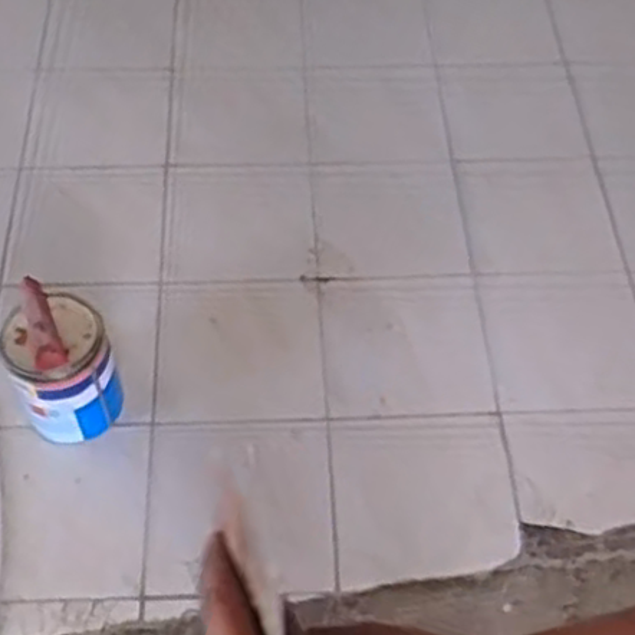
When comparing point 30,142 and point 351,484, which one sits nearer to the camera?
point 351,484

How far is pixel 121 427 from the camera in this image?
5.559 feet

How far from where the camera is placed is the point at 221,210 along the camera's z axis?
1.945 metres

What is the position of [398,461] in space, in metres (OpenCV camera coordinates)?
(0.140, 0.247, 1.634)

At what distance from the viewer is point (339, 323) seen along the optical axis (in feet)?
6.063

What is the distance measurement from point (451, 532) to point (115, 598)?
0.555 metres

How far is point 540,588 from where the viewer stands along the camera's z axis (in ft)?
5.050

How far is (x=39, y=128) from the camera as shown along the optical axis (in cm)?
206.4

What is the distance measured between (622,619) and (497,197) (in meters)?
1.636

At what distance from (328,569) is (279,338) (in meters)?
0.477

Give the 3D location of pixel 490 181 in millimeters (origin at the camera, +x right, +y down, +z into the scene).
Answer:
(378, -296, 2066)

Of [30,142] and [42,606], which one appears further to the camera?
[30,142]

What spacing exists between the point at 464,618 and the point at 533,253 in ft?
2.550

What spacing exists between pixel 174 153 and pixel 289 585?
1.025 m

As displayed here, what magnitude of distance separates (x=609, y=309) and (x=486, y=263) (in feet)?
0.856

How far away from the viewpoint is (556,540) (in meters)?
1.593

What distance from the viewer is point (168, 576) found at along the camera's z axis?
59.51 inches

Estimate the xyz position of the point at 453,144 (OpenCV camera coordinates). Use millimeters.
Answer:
(304, -388, 2122)

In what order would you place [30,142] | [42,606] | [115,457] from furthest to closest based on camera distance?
1. [30,142]
2. [115,457]
3. [42,606]

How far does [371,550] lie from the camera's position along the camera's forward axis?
1549 mm

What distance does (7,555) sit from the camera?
157.1cm

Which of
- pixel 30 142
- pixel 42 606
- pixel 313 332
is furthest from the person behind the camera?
pixel 30 142

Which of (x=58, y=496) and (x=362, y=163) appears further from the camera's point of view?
(x=362, y=163)
